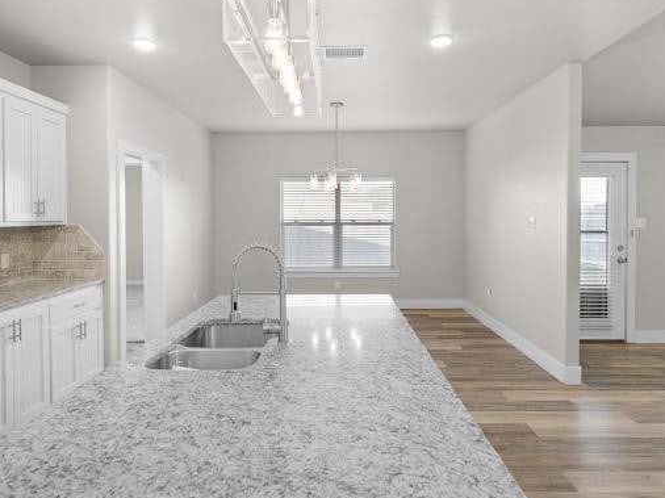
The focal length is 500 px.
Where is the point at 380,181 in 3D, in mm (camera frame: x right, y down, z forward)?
(712, -1002, 7468)

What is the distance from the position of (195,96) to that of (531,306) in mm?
3991

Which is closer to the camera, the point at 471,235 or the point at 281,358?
the point at 281,358

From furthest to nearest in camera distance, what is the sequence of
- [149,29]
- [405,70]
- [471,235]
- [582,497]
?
1. [471,235]
2. [405,70]
3. [149,29]
4. [582,497]

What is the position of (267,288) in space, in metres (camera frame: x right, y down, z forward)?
(-0.97, 0.58, 7.54)

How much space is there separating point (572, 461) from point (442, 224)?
15.7 ft

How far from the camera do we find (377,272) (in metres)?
7.47

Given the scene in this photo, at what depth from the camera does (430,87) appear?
485 cm

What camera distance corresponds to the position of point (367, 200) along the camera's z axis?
24.6ft

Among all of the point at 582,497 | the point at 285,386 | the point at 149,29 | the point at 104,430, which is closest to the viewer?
the point at 104,430

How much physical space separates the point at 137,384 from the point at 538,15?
3.02 m

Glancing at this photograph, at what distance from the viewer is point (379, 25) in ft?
10.5

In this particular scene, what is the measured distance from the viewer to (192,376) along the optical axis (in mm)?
1601

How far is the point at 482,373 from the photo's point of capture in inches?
182

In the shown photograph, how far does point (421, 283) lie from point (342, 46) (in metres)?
4.59

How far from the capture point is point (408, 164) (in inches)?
292

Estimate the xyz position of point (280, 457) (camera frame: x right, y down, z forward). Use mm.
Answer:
(-110, 439, 1082)

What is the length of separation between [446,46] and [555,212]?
1.80 meters

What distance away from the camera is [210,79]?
445cm

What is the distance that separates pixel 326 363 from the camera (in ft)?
5.82

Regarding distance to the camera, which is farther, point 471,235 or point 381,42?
point 471,235

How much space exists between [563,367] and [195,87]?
415 centimetres

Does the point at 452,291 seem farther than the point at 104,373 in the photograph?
Yes
